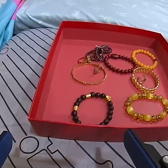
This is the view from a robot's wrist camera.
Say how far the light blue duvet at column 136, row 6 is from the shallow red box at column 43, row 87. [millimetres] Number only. 488
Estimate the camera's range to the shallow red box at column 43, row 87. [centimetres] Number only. 18.6
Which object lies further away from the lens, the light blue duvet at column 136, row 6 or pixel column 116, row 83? light blue duvet at column 136, row 6
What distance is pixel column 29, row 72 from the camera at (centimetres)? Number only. 24.8
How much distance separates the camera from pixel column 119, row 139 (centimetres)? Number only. 16.5
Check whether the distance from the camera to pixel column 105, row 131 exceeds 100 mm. Yep.
